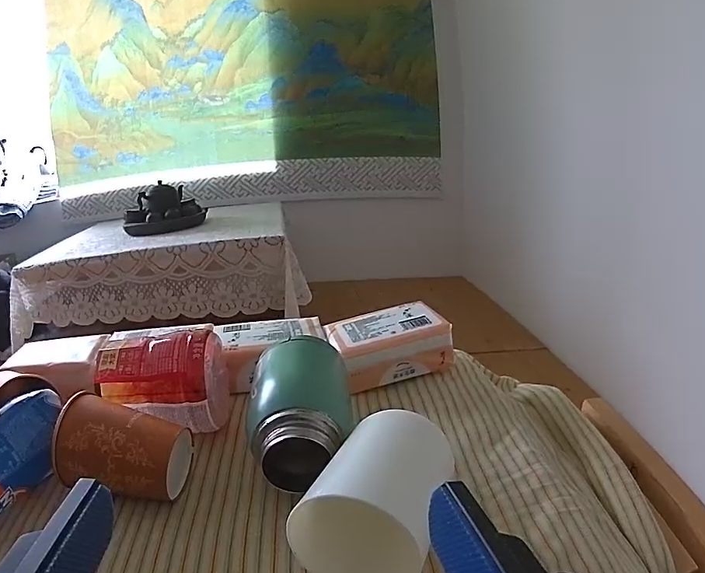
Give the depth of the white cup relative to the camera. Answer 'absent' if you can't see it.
Roughly 20.8 centimetres
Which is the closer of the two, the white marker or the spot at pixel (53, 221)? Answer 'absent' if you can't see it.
absent
